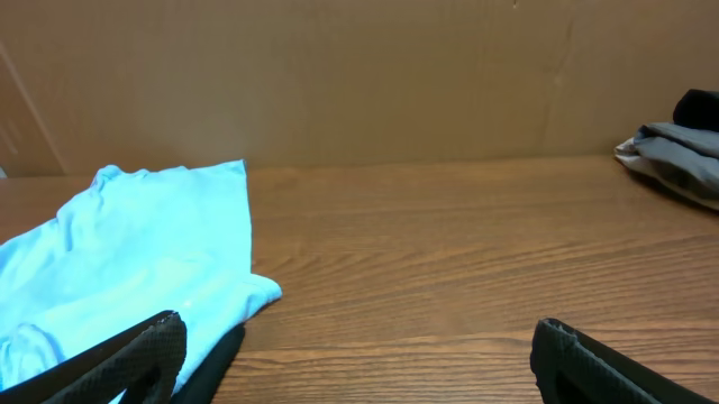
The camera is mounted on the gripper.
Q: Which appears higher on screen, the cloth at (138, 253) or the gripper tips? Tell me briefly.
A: The cloth at (138, 253) is higher in the image.
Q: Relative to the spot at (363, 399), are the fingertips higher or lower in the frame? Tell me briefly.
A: In the frame, the fingertips appear higher than the spot at (363, 399).
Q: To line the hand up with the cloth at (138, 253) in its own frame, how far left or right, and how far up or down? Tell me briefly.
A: Go 0.240 metres to the left and 0.149 metres down.
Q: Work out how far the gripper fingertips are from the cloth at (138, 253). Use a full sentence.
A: From the end effector fingertips to the cloth at (138, 253) it is 0.381 metres.
